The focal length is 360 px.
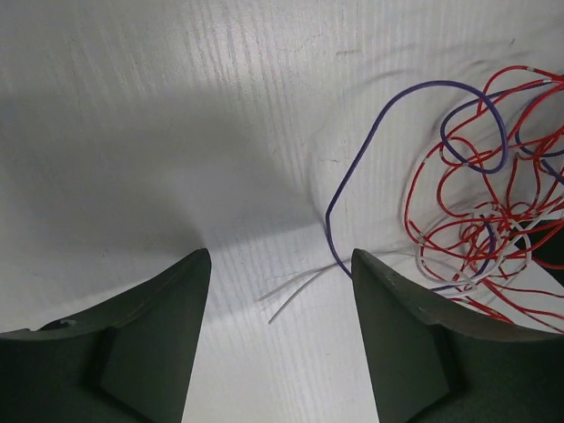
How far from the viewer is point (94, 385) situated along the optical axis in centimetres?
6.1

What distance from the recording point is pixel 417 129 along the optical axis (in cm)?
16.4

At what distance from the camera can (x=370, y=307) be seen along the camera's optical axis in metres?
0.121

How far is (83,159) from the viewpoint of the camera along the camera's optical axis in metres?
0.121

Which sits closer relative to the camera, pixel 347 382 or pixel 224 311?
pixel 224 311

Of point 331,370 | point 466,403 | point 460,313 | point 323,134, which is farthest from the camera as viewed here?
point 331,370

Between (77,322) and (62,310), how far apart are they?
80 mm

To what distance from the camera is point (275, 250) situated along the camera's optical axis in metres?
0.164

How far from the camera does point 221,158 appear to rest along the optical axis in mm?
138

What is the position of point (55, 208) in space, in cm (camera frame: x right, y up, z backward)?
(-8.0, 0.1, -12.4)

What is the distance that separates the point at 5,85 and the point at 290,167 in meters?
0.098

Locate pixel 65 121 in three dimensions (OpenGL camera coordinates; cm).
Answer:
(-7.0, 2.9, -11.5)

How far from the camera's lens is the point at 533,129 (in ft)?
0.624

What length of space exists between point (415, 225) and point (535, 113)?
0.281 ft

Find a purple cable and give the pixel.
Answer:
[350, 172]

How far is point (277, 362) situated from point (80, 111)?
15.6 centimetres

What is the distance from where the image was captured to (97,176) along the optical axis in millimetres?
125

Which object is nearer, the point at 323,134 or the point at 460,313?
the point at 460,313
